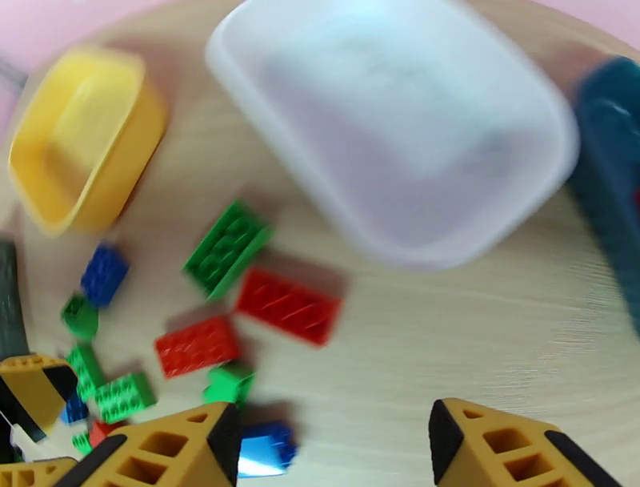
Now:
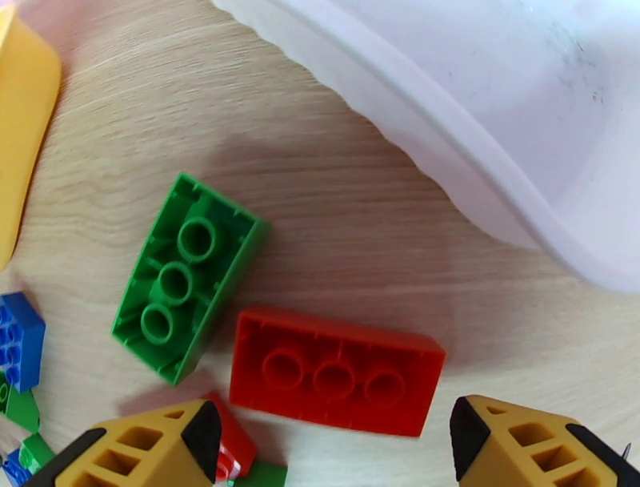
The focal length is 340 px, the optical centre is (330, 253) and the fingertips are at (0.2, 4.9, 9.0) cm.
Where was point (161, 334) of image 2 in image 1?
[208, 275]
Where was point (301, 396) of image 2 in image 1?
[270, 310]
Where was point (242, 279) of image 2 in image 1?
[253, 254]
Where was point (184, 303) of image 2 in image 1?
[223, 262]
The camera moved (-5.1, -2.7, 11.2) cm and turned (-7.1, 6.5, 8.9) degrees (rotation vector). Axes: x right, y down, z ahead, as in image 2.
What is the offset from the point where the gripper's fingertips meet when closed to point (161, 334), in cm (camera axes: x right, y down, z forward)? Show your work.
Match in image 1: (208, 275)
Lens distortion: too large to triangulate
Depth by eye ≈ 10.1 cm
Right of the camera ≈ -5.7 cm
Down from the camera ≈ 2.7 cm
Offset = (right, down, depth) − fingertips = (-5.7, 2.7, 10.1) − (0.2, 4.9, 9.0) = (-5.9, -2.2, 1.1) cm
Between the fingers? no
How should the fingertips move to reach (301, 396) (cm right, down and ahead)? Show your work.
Match in image 1: (270, 310)
Lens distortion: small
With the camera's turn undone = (270, 310) rotated by (7.1, -6.5, -8.9) degrees = (237, 280)
Shift in y = 280 − 396 = -116 px
Pixels from centre = 280 − 253 = 27 px
Depth = (focal length × move down − pixels from centre × move ahead) / shift = (340 × (-2.7) − 27 × 11.2) / (-116) = (-918 − 302.4) / (-116) = -1220.4 / (-116) = 10.5 cm
Right of the camera ≈ -1.0 cm
Down from the camera ≈ 4.7 cm
Offset = (right, down, depth) − fingertips = (-1.0, 4.7, 10.5) − (0.2, 4.9, 9.0) = (-1.2, -0.2, 1.5) cm
Between the fingers? maybe
